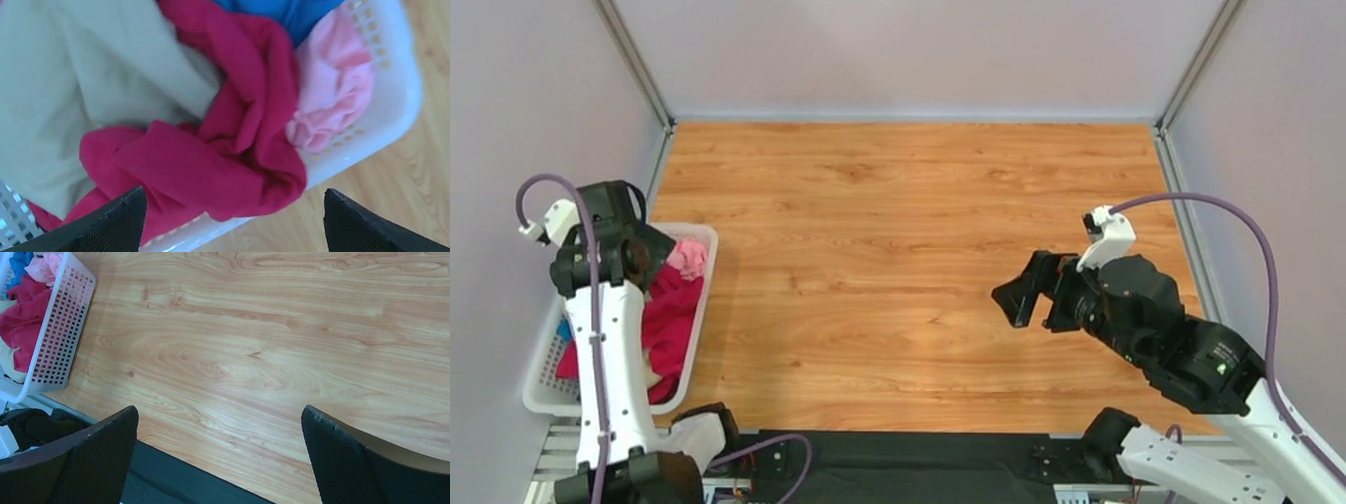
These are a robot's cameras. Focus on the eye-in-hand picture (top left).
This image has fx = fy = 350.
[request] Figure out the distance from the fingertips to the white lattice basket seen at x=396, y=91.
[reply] I estimate 18.0 centimetres.
